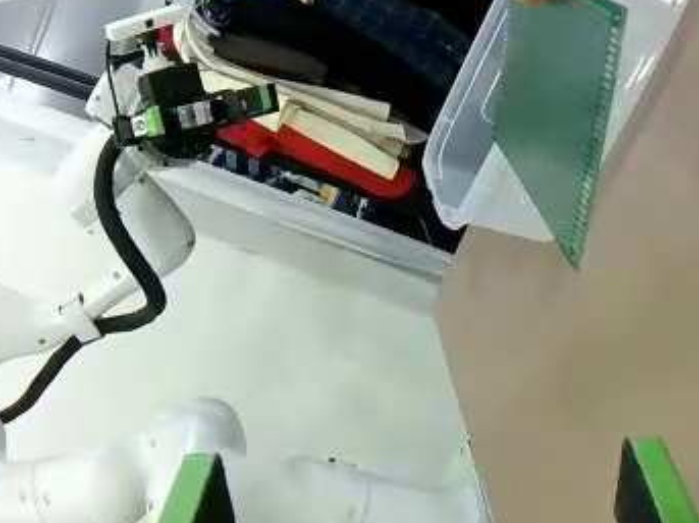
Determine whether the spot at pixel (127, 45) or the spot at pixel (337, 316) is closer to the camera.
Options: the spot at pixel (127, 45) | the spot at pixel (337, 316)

the spot at pixel (127, 45)

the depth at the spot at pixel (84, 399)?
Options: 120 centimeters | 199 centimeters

199 centimeters

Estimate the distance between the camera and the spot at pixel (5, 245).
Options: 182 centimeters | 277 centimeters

182 centimeters

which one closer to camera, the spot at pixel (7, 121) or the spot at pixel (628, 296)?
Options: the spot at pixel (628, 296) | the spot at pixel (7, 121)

the spot at pixel (628, 296)

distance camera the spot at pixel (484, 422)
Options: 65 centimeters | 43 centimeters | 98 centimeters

65 centimeters

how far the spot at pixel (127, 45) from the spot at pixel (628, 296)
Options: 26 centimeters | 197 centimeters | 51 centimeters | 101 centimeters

51 centimeters

